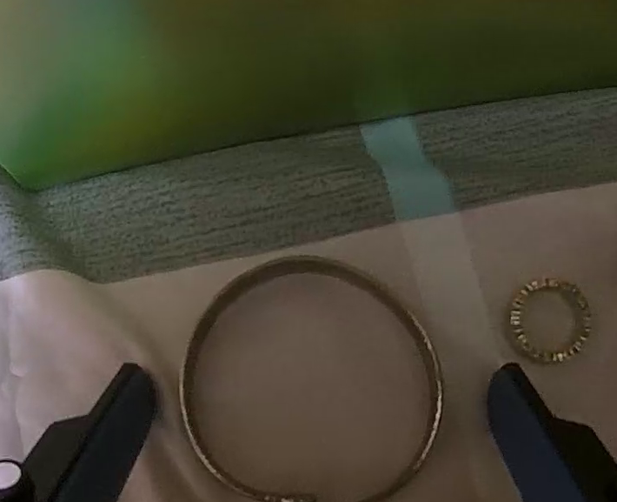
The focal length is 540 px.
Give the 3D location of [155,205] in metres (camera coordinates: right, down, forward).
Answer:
(-0.041, -0.012, 0.137)

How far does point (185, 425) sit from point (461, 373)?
6.5 cm

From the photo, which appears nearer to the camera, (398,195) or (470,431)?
(470,431)

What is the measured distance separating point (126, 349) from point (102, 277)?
0.021m

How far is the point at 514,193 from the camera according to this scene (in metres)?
0.135

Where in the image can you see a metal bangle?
[308, 386]

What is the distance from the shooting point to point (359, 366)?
4.74 inches

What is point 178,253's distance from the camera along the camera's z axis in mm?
133

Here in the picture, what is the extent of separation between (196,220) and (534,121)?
99mm

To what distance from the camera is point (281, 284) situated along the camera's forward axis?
0.422 feet

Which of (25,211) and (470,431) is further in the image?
(25,211)

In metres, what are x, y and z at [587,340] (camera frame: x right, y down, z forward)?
(0.069, 0.023, 0.119)

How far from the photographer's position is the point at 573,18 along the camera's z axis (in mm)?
114

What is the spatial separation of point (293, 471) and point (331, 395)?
20 millimetres

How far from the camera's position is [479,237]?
0.130 m

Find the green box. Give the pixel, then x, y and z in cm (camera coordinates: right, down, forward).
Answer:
(369, 23), at (1.3, -4.9, 10.9)

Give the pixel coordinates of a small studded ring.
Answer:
(551,320)

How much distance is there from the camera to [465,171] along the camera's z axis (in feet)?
0.451

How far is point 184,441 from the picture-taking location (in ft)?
0.378

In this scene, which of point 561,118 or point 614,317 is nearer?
point 614,317
